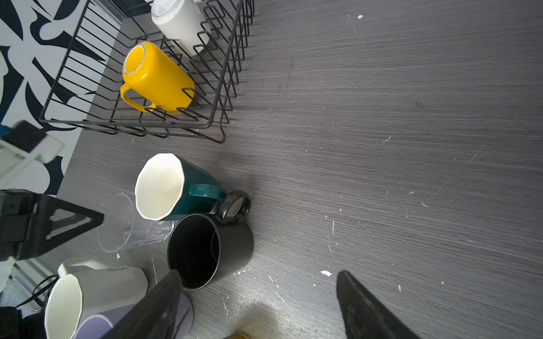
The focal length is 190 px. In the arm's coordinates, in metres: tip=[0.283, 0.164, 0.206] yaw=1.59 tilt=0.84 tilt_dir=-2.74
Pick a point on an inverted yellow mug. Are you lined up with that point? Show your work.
Inverted yellow mug: at (158, 79)
Going straight down, the gripper lands at: (316, 250)
Error right in the image ≈ -0.218 m
Error up in the image ≈ 0.246 m
Image right, in the arm's axes = (cos(yaw), sin(yaw)) = (cos(1.59), sin(1.59)) = (-0.019, 1.000)
Image up, in the arm's axes = (-sin(yaw), cos(yaw)) = (-1.000, -0.019)
Move = error right × image right + error up × image up = -0.218 × (-0.019, 1.000) + 0.246 × (-1.000, -0.019) = (-0.242, -0.223) m
New position = tip + move = (0.283, 0.164) + (-0.242, -0.223) = (0.041, -0.059) m
Distance to move = √((-0.242)² + (-0.223)²) = 0.329 m
Lined up (within 0.02 m)? 0.329 ≥ 0.02, so no
